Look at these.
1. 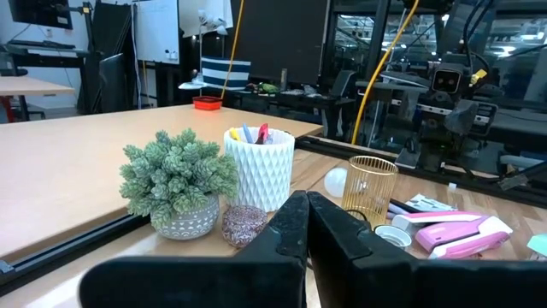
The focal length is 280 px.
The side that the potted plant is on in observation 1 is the left.
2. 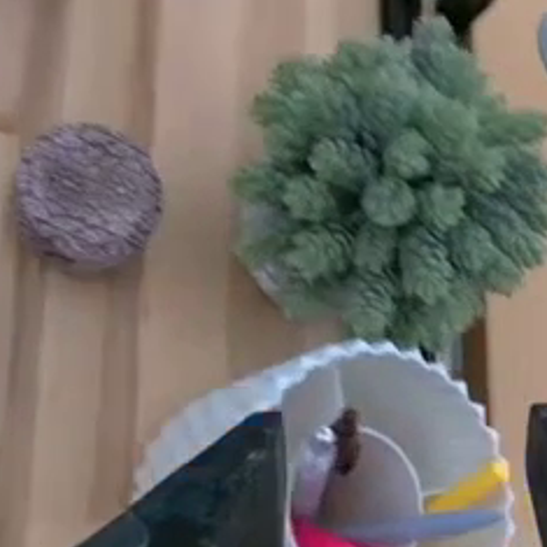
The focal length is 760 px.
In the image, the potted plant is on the right.
